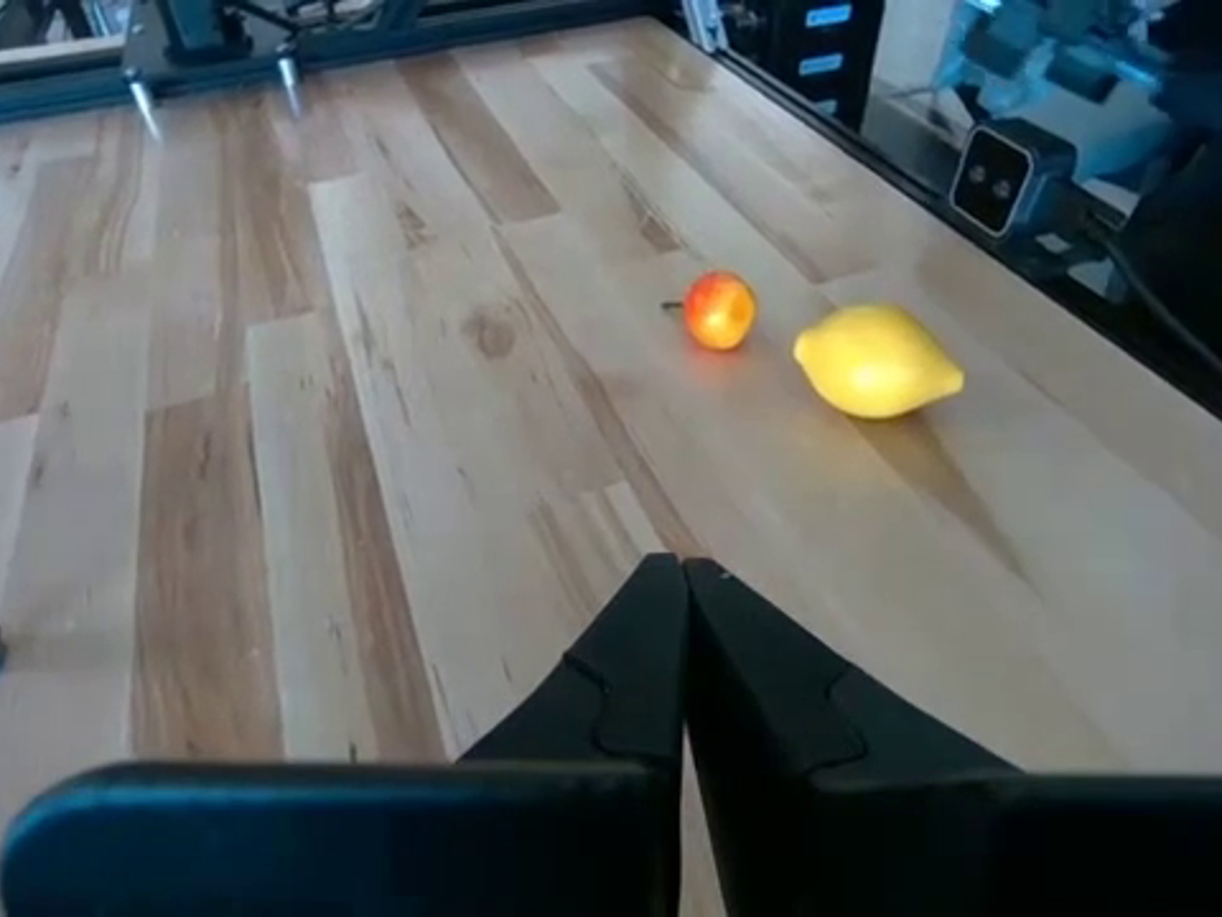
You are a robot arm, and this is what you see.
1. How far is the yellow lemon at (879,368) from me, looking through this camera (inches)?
12.2 in
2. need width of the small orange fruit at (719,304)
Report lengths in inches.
1.2 in
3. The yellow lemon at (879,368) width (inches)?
1.8 in
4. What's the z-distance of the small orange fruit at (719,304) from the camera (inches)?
14.0 in
